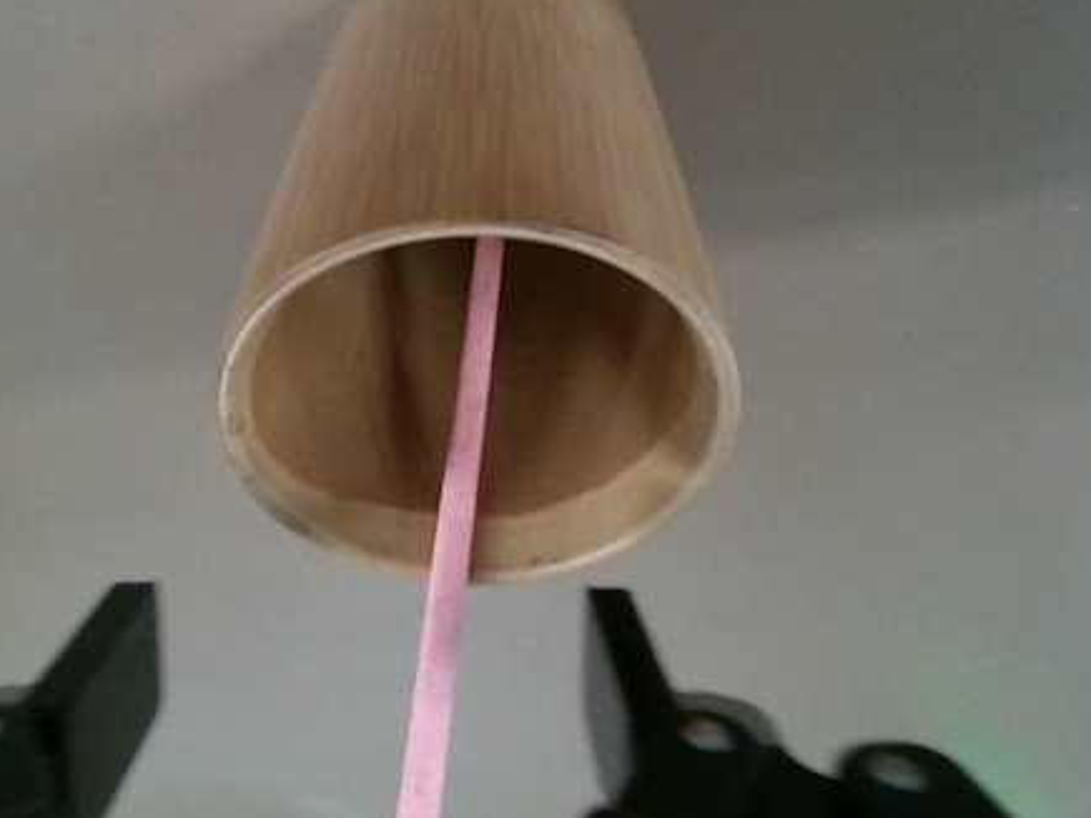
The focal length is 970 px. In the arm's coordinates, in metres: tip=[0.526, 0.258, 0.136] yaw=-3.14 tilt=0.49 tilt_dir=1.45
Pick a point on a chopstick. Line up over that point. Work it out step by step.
Chopstick: at (455, 548)
Spot straight below the gripper: (417, 301)
Error right in the image ≈ 0.012 m
Error up in the image ≈ 0.001 m
Image right, in the arm's axes = (cos(yaw), sin(yaw)) = (cos(-3.14), sin(-3.14)) = (-1.000, -0.002)
Image up, in the arm's axes = (-sin(yaw), cos(yaw)) = (0.002, -1.000)
Move = error right × image right + error up × image up = 0.012 × (-1.000, -0.002) + 0.001 × (0.002, -1.000) = (-0.012, -0.001) m
Goal = tip + move = (0.526, 0.258) + (-0.012, -0.001) = (0.514, 0.257) m
Distance to move = √((-0.012)² + (-0.001)²) = 0.012 m
Lined up before moving (within 0.02 m)? 0.012 < 0.02, so yes
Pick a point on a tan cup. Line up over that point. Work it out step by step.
Tan cup: at (497, 96)
Spot straight below the gripper: (417, 301)
Error right in the image ≈ 0.018 m
Error up in the image ≈ 0.071 m
Image right, in the arm's axes = (cos(yaw), sin(yaw)) = (cos(-3.14), sin(-3.14)) = (-1.000, -0.002)
Image up, in the arm's axes = (-sin(yaw), cos(yaw)) = (0.002, -1.000)
Move = error right × image right + error up × image up = 0.018 × (-1.000, -0.002) + 0.071 × (0.002, -1.000) = (-0.018, -0.071) m
Goal = tip + move = (0.526, 0.258) + (-0.018, -0.071) = (0.508, 0.187) m
Distance to move = √((-0.018)² + (-0.071)²) = 0.073 m
Lined up before moving (within 0.02 m)? 0.073 ≥ 0.02, so no
